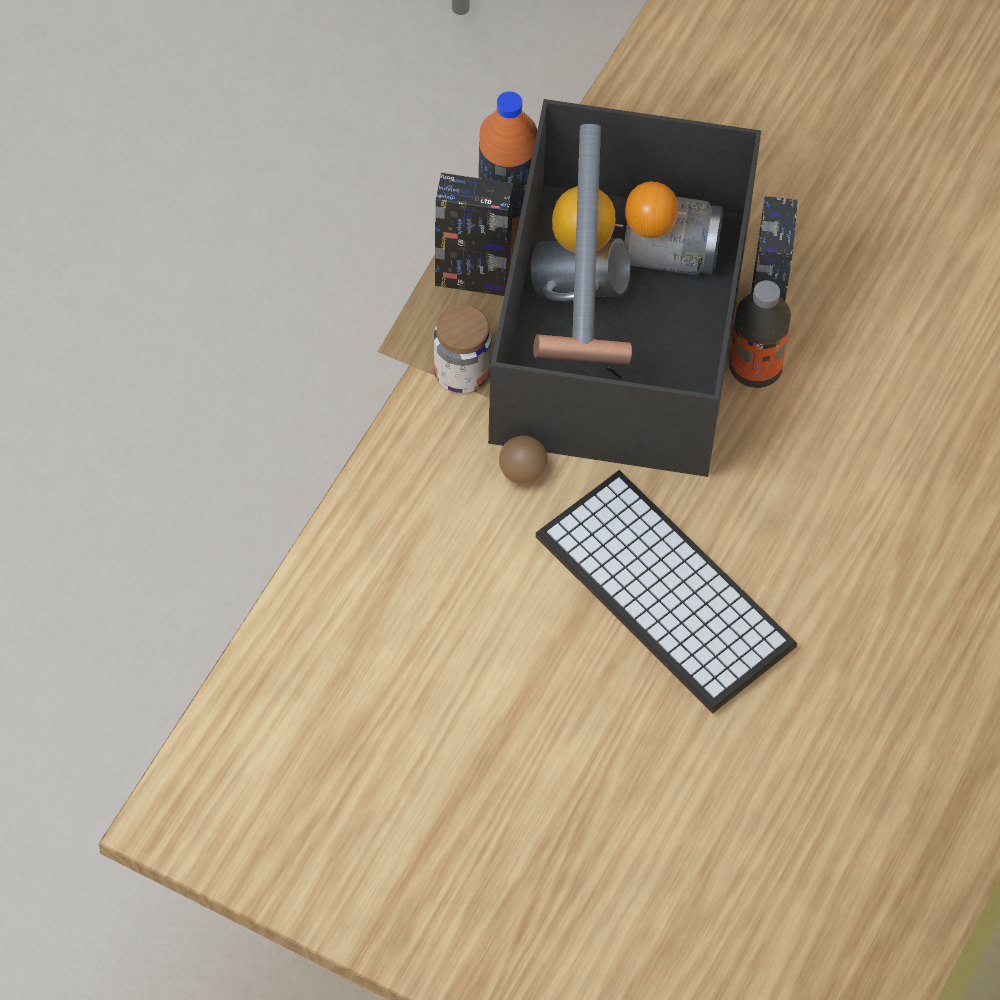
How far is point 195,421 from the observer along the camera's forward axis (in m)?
5.100

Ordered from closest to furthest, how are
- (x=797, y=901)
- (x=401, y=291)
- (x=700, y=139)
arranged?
1. (x=797, y=901)
2. (x=700, y=139)
3. (x=401, y=291)

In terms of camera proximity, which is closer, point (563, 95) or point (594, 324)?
point (594, 324)

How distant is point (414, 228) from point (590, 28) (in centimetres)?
45.9

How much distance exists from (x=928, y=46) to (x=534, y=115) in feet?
3.332

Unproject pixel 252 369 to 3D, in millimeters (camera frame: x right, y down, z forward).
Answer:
(-356, -188, 5147)

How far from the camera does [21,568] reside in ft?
16.317

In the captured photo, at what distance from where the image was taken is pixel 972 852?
3931 mm

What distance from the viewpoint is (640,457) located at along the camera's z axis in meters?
4.156

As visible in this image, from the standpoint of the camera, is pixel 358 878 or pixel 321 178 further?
pixel 321 178

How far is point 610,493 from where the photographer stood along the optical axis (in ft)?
13.566

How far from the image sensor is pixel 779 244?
4113 mm

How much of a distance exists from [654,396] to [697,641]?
0.281m

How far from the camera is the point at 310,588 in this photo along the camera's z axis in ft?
13.397

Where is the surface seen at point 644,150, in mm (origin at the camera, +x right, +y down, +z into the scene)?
(173, -418, 4276)

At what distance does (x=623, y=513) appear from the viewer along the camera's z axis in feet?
13.523

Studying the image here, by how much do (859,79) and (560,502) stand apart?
0.724m
